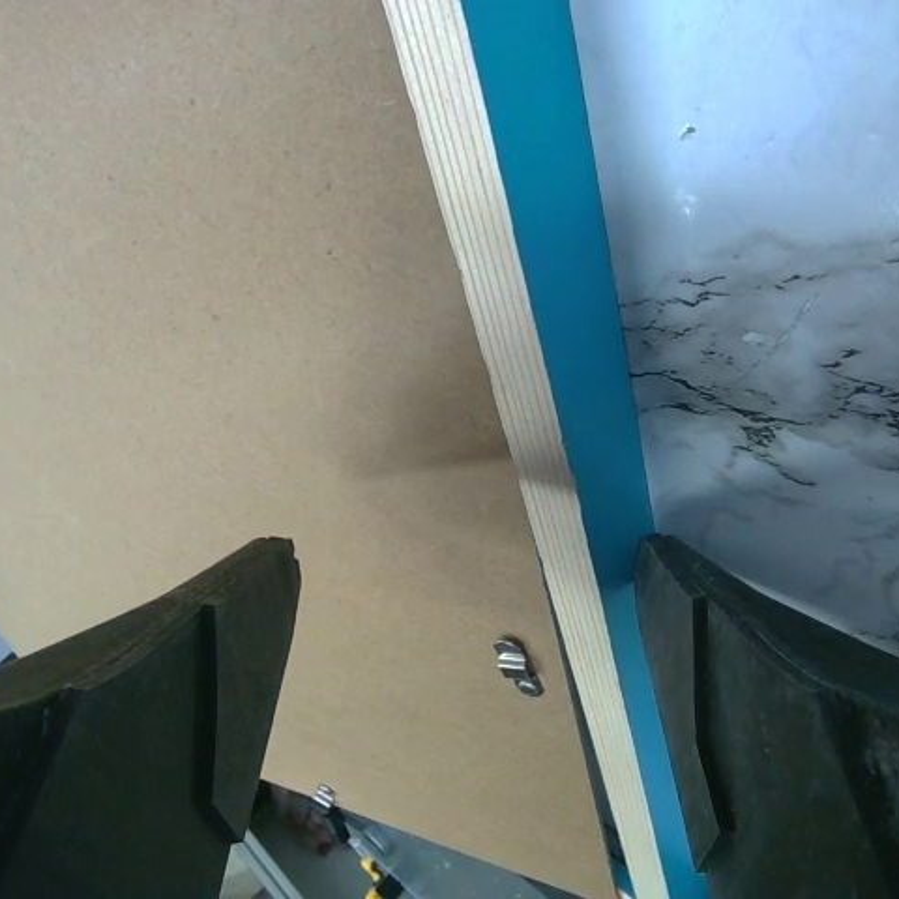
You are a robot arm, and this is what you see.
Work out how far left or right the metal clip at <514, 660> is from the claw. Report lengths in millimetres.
Right by 11 mm
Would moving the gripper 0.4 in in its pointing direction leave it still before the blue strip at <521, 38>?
Yep
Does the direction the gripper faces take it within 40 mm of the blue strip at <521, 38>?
Nope
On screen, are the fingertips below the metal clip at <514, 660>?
Nope
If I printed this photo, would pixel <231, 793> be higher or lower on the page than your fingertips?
Lower
